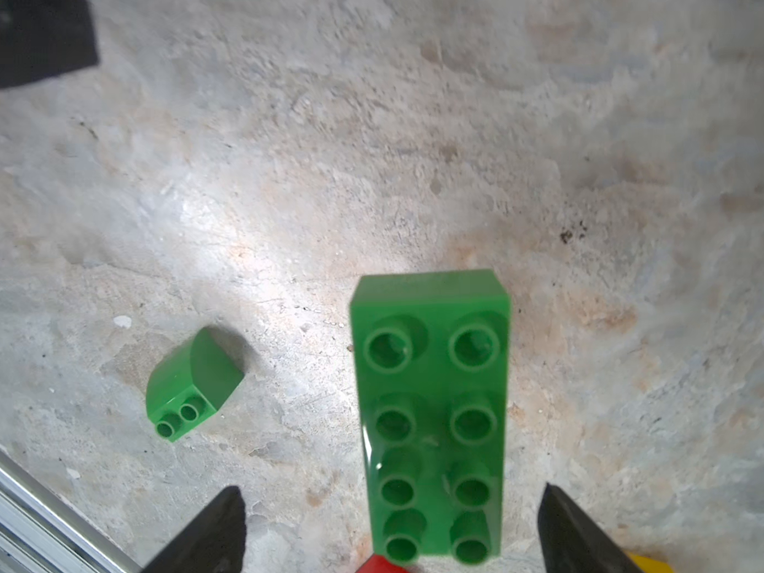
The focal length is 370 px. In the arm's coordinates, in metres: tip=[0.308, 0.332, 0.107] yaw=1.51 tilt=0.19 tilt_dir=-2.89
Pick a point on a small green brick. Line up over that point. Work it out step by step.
Small green brick: at (197, 378)
Where the gripper would land: (399, 346)
Offset right in the picture ~ -0.091 m
Offset up in the picture ~ -0.008 m
Picture right, in the arm's axes = (cos(yaw), sin(yaw)) = (cos(1.51), sin(1.51)) = (0.061, 0.998)
Picture up, in the arm's axes = (-sin(yaw), cos(yaw)) = (-0.998, 0.061)
Move = offset right * picture right + offset up * picture up = -0.091 * (0.061, 0.998) + (-0.008) * (-0.998, 0.061) = (0.002, -0.091) m
Target = tip + move = (0.308, 0.332) + (0.002, -0.091) = (0.310, 0.241) m
Distance to move = sqrt(0.002**2 + (-0.091)**2) = 0.091 m
Lined up before moving (within 0.02 m)? 0.091 >= 0.02, so no
